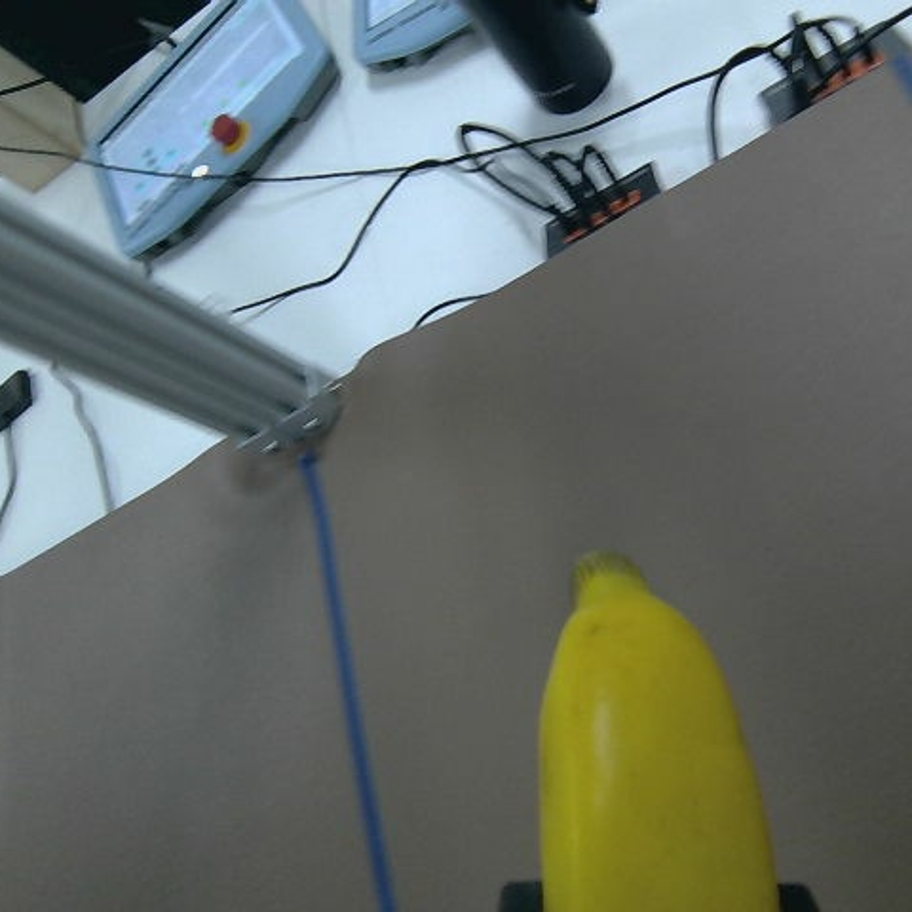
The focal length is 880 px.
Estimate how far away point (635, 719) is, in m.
0.142
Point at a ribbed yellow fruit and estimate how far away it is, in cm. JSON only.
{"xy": [652, 816], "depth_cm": 13.3}
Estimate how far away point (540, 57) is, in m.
0.635
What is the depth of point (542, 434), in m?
0.467
